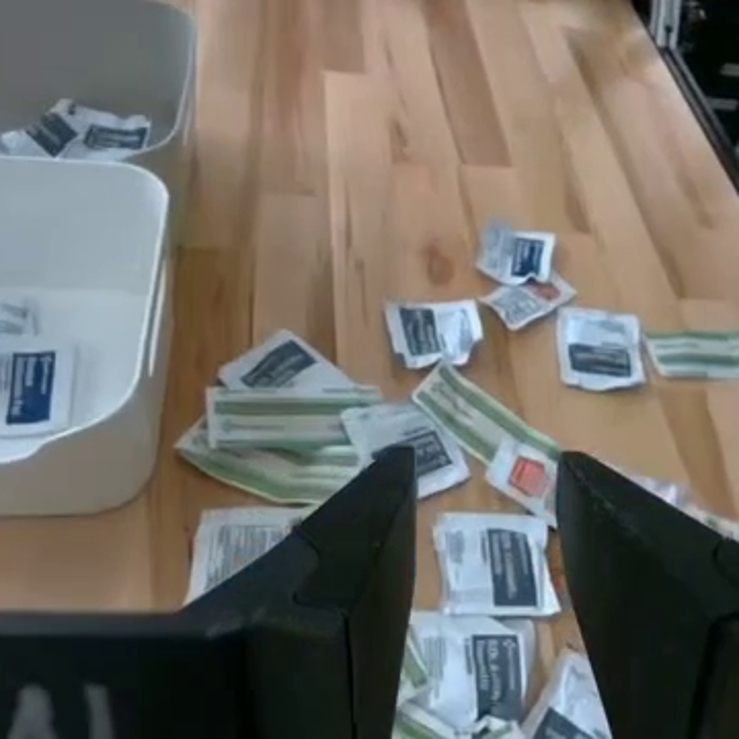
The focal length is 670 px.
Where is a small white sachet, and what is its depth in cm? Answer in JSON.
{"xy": [600, 352], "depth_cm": 38.8}
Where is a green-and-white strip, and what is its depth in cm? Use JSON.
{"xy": [481, 421], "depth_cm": 34.4}
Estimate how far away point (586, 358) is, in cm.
38.4
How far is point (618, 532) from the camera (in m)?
0.079
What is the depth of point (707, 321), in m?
0.424
